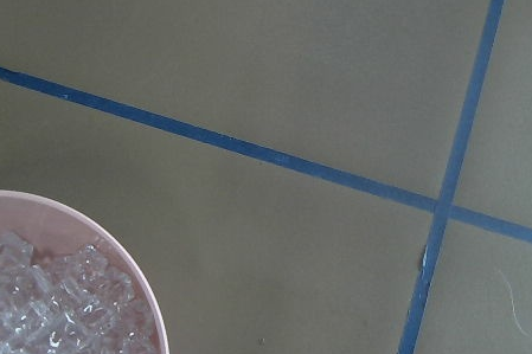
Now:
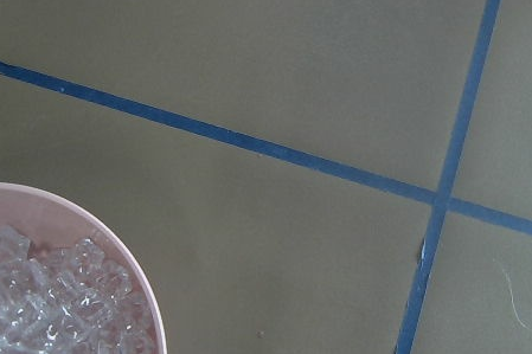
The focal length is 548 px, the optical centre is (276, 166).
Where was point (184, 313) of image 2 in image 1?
[186, 320]
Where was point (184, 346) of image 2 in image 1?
[186, 353]
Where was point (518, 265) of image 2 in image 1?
[519, 274]
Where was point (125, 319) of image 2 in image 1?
[127, 326]
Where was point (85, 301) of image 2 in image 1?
[88, 308]
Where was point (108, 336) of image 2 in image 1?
[110, 343]
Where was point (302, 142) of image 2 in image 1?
[305, 150]
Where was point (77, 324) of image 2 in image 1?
[80, 331]
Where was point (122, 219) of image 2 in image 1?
[125, 226]
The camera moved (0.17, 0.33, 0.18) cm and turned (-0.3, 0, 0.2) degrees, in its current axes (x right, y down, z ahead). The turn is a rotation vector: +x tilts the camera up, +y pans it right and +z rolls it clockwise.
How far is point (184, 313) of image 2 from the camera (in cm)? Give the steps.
Same point in image 1: (186, 320)
Lens distortion: small
Without the rotation = (186, 320) rotated by (0.3, 0, -0.2) degrees = (187, 317)
Disparity in y = 317 - 313 = 4 px, too small to triangulate
Depth by eye: about 37.4 cm
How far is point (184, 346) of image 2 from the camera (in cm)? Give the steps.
Same point in image 1: (186, 353)
Lens distortion: small
Without the rotation = (186, 353) rotated by (0.3, 0, -0.2) degrees = (187, 350)
Disparity in y = 350 - 346 = 4 px, too small to triangulate
Depth by eye: about 36.9 cm
